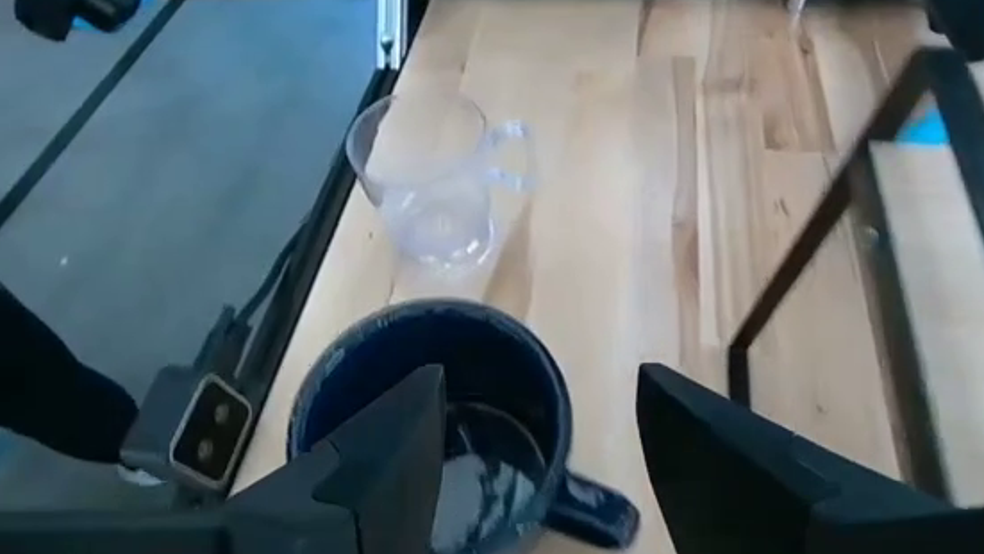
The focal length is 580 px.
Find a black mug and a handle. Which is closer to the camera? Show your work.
Black mug: pixel (511, 492), depth ≈ 26.7 cm
Handle: pixel (595, 513), depth ≈ 20.8 cm
Compare the depths: 20.8 < 26.7
Closer to the camera: handle
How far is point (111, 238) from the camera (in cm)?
154.5
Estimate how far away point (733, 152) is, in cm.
37.7
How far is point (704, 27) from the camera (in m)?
0.456
